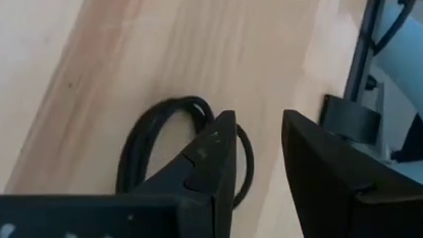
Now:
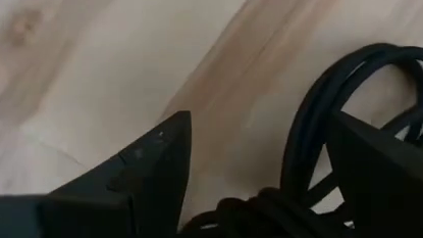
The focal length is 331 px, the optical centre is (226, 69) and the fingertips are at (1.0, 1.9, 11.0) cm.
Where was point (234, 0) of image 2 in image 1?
[24, 124]
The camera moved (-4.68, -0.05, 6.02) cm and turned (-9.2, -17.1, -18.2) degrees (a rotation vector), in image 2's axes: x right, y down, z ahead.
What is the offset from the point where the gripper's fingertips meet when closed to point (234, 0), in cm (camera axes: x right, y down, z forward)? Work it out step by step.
In image 1: (24, 124)
Lens distortion: small
Without the rotation = (24, 124) rotated by (9.2, 17.1, 18.2) degrees = (142, 24)
Parallax in x = 142 - 234 = -92 px
Pixels from centre = 142 - 226 = -84 px
Depth = (focal length * move right - pixels from centre * move ahead) / parallax = (331 * (-4.68) - (-84) * 6.02) / (-92) = (-1549.08 - (-505.68)) / (-92) = -1043.4 / (-92) = 11.3 cm
Right of the camera = (x - centre x) * depth / focal length = (234 - 226) * 11.3 / 331 = 0.3 cm
Down from the camera = (y - centre y) * depth / focal length = (0 - 69) * 11.3 / 331 = -2.4 cm
Offset = (right, down, depth) - fingertips = (0.3, -2.4, 11.3) - (1.0, 1.9, 11.0) = (-0.7, -4.3, 0.3) cm
Would closing now pinch that exact spot? no
